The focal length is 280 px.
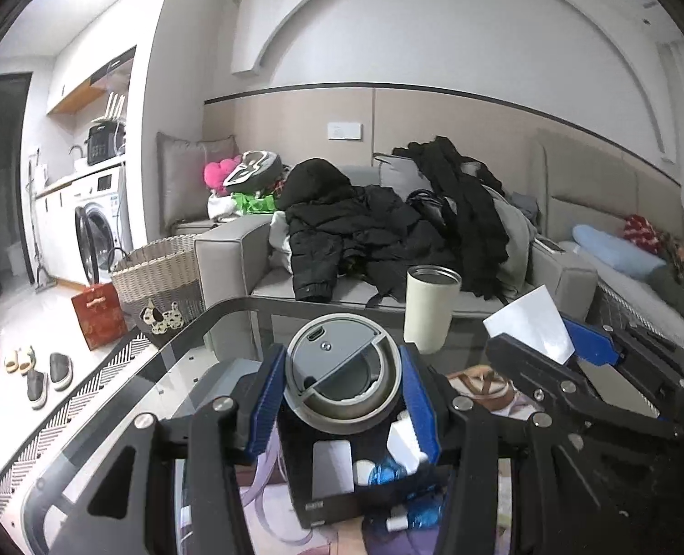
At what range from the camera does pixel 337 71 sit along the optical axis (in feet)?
4.06

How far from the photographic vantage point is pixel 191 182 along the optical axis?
1216 mm

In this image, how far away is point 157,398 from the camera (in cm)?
31.0

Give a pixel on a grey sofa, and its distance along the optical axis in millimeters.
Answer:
(237, 252), 802 millimeters

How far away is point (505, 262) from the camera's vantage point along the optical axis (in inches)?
32.56

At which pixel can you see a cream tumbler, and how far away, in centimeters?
(430,306), 40.1 centimeters

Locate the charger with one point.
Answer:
(530,322)

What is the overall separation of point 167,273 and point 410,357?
1091 mm

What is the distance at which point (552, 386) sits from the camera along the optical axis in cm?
8.5

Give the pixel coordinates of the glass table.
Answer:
(131, 397)

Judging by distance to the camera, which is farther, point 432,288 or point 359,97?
point 359,97

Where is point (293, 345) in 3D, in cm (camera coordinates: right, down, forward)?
(-2.1, 3.0, 11.9)

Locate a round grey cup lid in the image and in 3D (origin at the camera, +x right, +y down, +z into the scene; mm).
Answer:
[343,378], at (0, 43, 114)

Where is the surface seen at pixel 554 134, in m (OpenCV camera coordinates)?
(1.146, -0.773, 1.035)

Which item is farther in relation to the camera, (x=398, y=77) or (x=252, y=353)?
(x=398, y=77)

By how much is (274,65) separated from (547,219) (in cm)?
173.3

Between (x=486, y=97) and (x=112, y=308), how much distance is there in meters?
2.23

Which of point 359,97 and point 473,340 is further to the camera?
point 359,97

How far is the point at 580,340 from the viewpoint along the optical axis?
0.346ft

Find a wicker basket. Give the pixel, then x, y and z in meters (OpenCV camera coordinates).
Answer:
(156,280), at (-0.723, 0.011, 0.920)

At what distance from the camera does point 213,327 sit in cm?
52.1

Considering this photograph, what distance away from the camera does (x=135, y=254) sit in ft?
3.44

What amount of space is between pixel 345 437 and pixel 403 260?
67.0 centimetres
